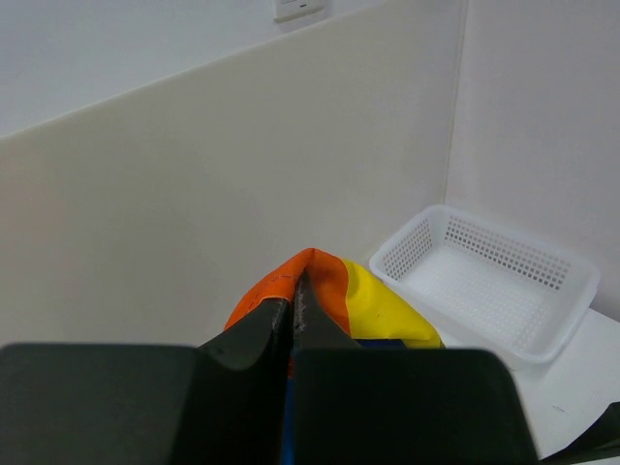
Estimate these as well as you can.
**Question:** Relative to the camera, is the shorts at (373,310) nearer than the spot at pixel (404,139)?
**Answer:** Yep.

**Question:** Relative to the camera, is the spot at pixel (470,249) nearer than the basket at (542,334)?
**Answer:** Nope.

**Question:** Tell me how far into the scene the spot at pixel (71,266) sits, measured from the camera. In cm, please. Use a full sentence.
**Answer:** The spot at pixel (71,266) sits 37.7 centimetres from the camera.

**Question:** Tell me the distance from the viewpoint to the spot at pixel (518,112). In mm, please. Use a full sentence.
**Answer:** The range from the camera to the spot at pixel (518,112) is 676 millimetres.

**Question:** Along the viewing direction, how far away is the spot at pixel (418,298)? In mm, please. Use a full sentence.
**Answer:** Along the camera's viewing axis, the spot at pixel (418,298) is 697 millimetres out.

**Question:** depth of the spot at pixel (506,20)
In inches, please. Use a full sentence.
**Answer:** From where the picture was taken, the spot at pixel (506,20) is about 24.3 inches away.

